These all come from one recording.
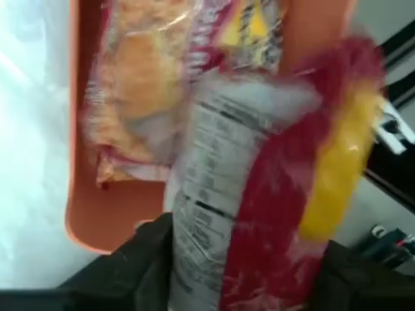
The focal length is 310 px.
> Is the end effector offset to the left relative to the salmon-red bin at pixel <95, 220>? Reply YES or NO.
NO.
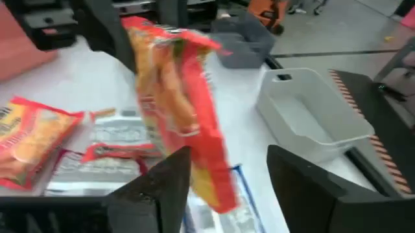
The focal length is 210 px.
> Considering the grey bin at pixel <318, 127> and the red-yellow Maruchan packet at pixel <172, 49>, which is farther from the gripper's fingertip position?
grey bin
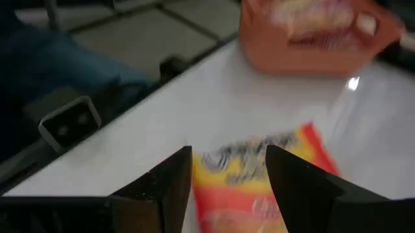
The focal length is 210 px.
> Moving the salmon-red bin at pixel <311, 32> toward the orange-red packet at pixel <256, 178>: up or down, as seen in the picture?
down
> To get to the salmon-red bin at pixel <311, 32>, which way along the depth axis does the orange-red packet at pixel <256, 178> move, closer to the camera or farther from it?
farther
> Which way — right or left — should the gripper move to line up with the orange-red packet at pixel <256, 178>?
right
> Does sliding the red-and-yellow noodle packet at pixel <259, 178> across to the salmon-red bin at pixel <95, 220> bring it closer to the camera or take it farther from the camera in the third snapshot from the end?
farther
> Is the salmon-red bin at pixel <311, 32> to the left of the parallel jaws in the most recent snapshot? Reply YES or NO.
NO.
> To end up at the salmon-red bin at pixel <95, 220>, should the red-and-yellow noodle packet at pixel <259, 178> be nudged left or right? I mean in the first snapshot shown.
left
